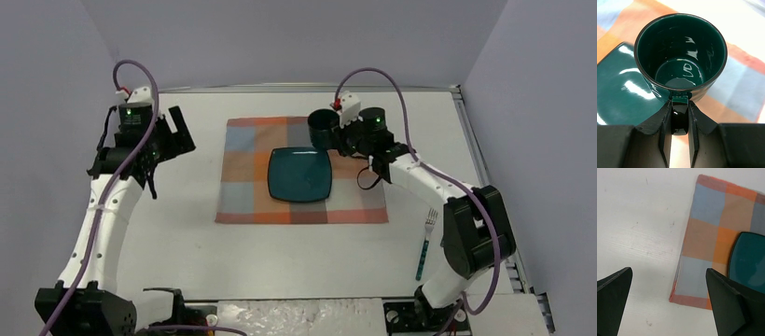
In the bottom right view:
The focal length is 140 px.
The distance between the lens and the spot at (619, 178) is 0.36 meters.
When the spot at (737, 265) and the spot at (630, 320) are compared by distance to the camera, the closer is the spot at (630, 320).
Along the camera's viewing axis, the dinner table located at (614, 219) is 0.35 meters out.
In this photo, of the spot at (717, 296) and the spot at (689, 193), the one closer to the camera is the spot at (717, 296).
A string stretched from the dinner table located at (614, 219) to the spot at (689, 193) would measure 0.22 meters.
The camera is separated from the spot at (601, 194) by 0.35 meters.
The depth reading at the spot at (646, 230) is 0.37 meters.
